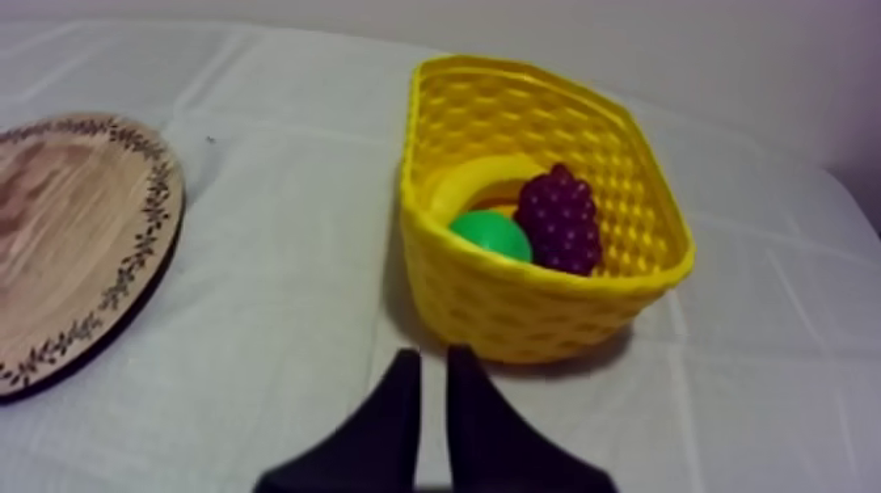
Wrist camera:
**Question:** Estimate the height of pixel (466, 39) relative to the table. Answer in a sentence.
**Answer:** It's 0.018 metres up.

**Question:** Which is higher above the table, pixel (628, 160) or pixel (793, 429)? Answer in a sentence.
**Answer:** It's pixel (628, 160).

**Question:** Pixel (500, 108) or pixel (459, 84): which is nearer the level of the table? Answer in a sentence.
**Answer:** Pixel (500, 108) is lower.

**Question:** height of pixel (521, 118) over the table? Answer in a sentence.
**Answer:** Its height is 0.058 metres.

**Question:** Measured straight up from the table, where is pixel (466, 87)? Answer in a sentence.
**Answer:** Its height is 0.082 metres.

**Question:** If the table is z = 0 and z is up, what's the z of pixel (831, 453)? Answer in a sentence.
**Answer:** It's 0.000 metres up.

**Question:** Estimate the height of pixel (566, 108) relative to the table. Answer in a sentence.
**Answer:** It's 0.080 metres up.

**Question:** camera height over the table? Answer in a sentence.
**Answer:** The camera is at 0.272 metres.

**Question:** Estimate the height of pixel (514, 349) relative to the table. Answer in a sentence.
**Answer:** It's 0.029 metres up.

